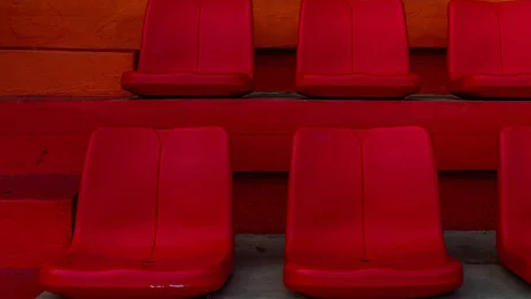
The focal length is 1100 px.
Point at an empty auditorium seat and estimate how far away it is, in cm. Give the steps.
Position in the image: (366, 217)
Edge pixels: (327, 129), (399, 298)
Span in the image = sqrt((399 - 327)^2 + (298 - 129)^2) = 184 px
Real span ≈ 48.1 cm
Depth = focal length * real span / span in the image = 1100 * 48.1 / 184 = 287.6 cm
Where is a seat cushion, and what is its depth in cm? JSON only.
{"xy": [518, 86], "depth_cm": 324.5}
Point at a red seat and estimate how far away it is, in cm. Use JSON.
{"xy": [506, 51], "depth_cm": 353.2}
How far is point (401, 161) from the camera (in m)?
2.911
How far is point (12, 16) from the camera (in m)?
3.722
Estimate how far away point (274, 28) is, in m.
3.771
